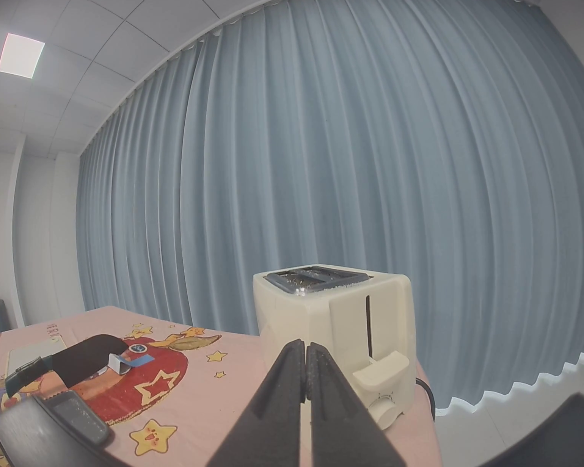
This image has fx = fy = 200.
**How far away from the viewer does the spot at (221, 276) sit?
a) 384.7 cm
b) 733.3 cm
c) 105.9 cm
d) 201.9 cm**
c

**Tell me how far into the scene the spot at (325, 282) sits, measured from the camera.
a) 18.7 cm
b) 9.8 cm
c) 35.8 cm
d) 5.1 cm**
a

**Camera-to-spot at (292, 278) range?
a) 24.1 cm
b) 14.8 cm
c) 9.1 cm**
a

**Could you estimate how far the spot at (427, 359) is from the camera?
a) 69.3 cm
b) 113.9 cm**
a

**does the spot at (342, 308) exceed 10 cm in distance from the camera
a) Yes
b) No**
a

